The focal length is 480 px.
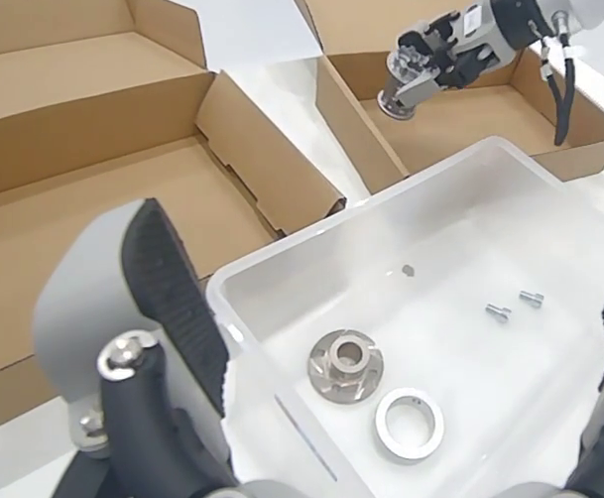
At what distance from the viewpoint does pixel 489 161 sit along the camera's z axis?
0.416 m

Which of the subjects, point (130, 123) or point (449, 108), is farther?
point (449, 108)

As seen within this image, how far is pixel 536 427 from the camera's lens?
35.1cm

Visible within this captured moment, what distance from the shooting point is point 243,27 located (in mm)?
1651

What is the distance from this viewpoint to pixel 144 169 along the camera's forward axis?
482mm

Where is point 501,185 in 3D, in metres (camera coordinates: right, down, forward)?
(0.186, -0.059, 0.421)

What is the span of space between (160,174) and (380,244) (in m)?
0.228

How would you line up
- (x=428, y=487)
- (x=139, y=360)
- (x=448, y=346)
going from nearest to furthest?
(x=139, y=360) < (x=428, y=487) < (x=448, y=346)

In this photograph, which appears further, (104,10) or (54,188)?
(104,10)

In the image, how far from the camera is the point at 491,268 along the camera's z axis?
44.0cm

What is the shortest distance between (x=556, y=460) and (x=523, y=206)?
0.213m

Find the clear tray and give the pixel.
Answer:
(443, 224)

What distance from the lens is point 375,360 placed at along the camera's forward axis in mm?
366

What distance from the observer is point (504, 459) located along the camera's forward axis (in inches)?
13.23

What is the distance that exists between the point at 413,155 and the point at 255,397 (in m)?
0.321

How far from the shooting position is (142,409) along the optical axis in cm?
8.6

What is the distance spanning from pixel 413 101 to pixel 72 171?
329 millimetres

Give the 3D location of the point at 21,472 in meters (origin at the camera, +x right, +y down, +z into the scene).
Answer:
(-0.172, 0.137, 0.320)
